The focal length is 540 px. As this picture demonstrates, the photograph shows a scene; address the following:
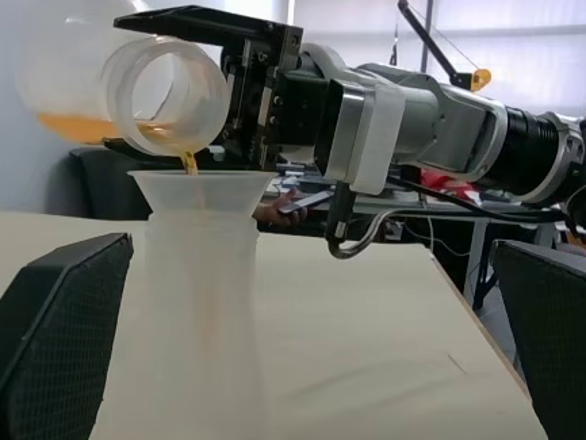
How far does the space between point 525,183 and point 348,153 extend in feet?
0.464

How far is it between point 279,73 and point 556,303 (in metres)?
0.189

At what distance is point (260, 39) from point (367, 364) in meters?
0.262

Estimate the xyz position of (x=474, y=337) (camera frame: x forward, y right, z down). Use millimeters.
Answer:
(486, 164, 107)

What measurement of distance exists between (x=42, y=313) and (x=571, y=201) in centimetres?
34.9

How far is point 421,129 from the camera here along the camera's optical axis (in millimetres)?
294

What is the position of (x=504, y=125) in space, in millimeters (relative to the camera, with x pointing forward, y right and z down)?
(316, 124, -56)

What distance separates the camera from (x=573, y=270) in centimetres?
7.8

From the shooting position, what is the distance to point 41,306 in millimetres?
65

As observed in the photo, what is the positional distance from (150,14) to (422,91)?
0.498 feet

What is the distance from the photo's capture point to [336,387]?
0.361 metres

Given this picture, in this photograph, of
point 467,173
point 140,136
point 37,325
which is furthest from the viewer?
point 467,173

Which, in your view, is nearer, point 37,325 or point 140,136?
point 37,325

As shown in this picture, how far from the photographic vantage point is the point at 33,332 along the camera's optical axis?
0.062 meters

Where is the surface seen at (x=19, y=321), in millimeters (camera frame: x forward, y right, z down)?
(63, -33, 12)

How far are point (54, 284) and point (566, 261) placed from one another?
0.246 ft

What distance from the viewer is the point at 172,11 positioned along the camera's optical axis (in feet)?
0.751

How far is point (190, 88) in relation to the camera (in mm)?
238

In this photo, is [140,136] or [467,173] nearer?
[140,136]

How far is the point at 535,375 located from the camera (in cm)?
8.6

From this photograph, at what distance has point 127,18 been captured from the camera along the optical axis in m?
0.226

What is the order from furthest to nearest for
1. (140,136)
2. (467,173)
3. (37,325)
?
1. (467,173)
2. (140,136)
3. (37,325)
